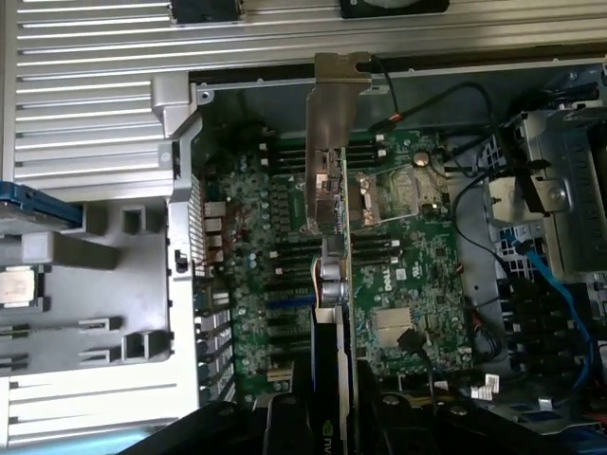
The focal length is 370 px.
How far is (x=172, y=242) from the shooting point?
1.005 feet

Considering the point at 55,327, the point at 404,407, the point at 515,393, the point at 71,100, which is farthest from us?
the point at 71,100

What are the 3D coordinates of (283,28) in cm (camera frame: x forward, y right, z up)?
(52.3, -2.8, 28.6)

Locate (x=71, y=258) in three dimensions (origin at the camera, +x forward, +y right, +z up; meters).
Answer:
(0.364, -0.228, -0.026)

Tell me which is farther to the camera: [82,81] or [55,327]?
[82,81]

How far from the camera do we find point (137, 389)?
1.477 feet

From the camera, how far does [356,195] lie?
470 mm

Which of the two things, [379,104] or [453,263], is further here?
[453,263]

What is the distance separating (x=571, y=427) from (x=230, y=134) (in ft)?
1.520

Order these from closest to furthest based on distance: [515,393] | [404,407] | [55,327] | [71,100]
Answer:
1. [404,407]
2. [515,393]
3. [55,327]
4. [71,100]

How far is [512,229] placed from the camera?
44.5cm

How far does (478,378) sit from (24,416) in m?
0.537

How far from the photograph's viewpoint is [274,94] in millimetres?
354

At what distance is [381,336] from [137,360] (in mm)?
288

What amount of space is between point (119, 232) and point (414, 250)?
37.2cm

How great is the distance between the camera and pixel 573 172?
389 millimetres

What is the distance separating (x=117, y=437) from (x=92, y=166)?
332 millimetres

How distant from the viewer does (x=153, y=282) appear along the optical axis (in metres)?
0.463

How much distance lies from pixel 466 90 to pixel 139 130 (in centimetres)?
40.4

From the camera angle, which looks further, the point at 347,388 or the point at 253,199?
the point at 253,199

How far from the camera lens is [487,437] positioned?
8.7 centimetres

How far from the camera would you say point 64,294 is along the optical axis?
1.500 ft

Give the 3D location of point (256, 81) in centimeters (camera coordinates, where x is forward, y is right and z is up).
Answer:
(33.0, -4.1, 13.4)
